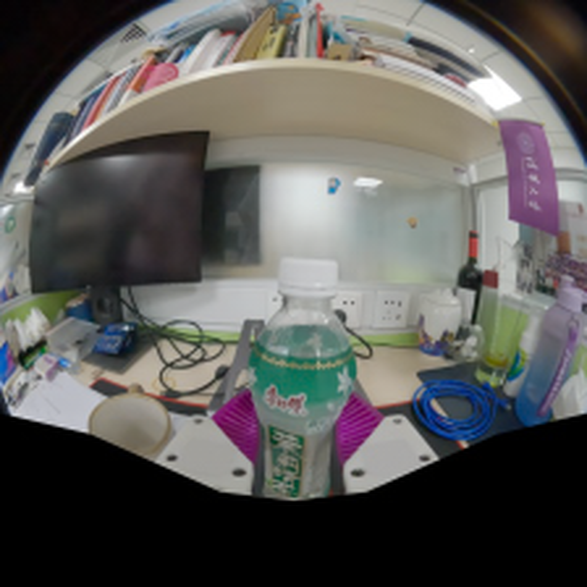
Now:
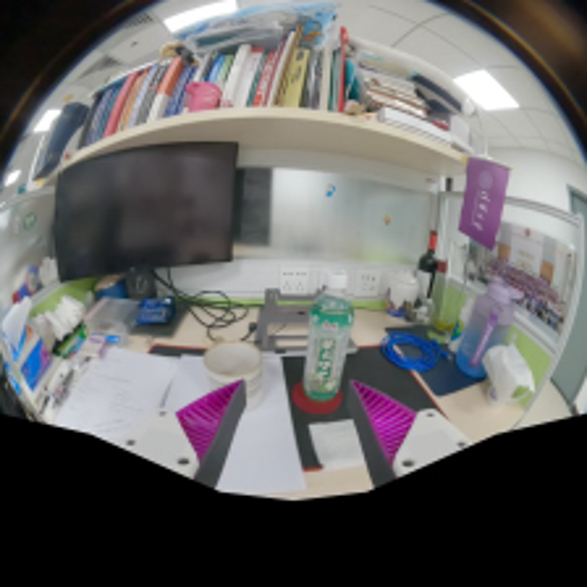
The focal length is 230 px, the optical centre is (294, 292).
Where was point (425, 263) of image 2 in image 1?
[466, 277]
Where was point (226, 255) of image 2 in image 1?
[195, 274]
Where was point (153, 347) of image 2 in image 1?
[97, 381]
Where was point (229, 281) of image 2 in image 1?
[205, 309]
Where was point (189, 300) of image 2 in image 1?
[157, 330]
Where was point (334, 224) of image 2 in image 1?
[341, 230]
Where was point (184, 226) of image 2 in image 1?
[143, 235]
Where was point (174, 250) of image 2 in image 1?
[131, 264]
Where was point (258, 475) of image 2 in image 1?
out of view
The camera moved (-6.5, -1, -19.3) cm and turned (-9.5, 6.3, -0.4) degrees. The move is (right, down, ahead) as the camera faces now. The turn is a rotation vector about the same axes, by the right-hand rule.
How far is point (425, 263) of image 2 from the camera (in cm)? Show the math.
Same point in image 1: (466, 277)
Lens distortion: too large to triangulate
Depth ~ 63.1 cm
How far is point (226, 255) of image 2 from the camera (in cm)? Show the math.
Same point in image 1: (195, 274)
Lens distortion: too large to triangulate
Depth ~ 58.0 cm
